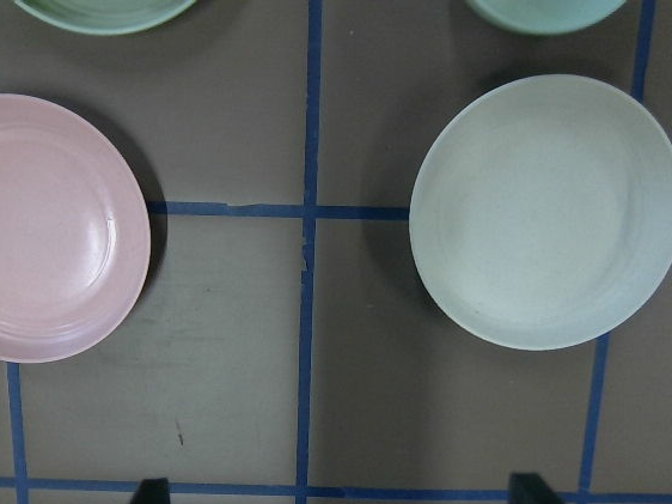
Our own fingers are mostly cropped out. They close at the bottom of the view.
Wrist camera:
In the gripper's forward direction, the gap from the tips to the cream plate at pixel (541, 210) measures 10.9 inches.
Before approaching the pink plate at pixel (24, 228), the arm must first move 8.9 inches left and 2.9 inches up.
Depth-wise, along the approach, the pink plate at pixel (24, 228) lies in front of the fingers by 11.3 inches.
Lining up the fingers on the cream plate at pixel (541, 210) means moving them 6.9 inches right and 3.5 inches up.
